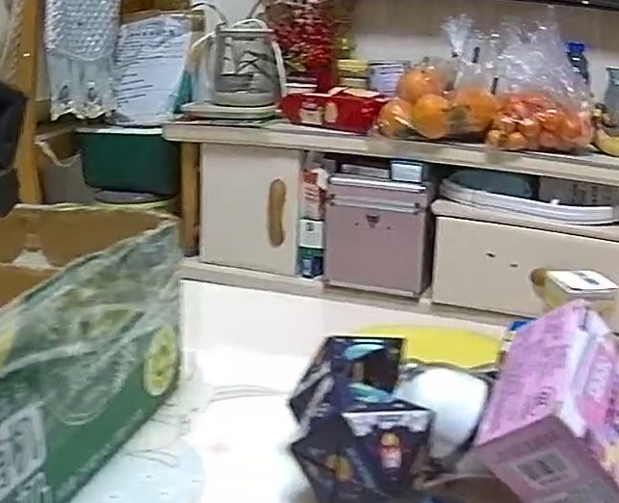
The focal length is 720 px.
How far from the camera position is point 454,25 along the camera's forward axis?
1.282 m

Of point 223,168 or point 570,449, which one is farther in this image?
point 223,168

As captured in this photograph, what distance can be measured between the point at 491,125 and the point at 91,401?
1.055 m

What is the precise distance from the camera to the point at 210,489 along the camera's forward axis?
0.290 meters

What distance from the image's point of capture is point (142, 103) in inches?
63.12

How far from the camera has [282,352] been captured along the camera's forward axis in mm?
424

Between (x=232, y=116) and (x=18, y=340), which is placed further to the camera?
(x=232, y=116)

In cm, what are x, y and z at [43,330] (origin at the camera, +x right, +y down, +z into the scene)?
(-9.4, 2.7, 24.2)

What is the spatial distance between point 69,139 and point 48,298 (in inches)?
55.80

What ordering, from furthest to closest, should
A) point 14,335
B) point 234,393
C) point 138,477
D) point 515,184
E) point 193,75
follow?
1. point 193,75
2. point 515,184
3. point 234,393
4. point 138,477
5. point 14,335

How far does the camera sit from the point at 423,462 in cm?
25.9

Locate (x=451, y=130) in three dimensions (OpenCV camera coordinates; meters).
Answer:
(0.249, -0.212, 1.228)

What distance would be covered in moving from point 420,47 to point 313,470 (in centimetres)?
132.1

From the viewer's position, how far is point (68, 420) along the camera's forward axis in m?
0.265

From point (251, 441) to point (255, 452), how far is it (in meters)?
0.010

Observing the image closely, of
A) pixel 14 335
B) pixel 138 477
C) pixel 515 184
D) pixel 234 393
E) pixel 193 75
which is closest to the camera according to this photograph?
pixel 14 335

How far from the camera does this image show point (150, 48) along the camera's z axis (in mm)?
1619

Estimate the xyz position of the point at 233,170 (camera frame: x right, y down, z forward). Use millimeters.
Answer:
(-147, -161, 1408)

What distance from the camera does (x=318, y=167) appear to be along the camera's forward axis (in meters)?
1.339

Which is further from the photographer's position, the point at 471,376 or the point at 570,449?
the point at 471,376

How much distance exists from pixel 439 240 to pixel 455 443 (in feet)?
3.343

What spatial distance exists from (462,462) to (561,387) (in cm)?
6.3

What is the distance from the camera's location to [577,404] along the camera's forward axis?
235 millimetres
